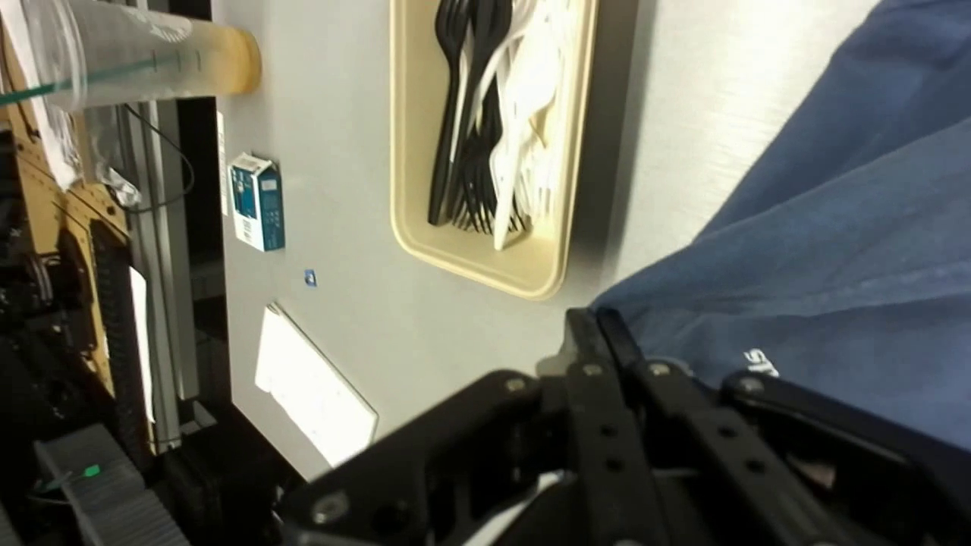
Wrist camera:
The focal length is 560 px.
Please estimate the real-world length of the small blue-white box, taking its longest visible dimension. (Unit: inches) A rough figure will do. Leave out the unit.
4

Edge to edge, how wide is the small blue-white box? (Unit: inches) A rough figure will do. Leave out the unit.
2

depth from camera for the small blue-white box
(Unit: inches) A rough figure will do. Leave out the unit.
23

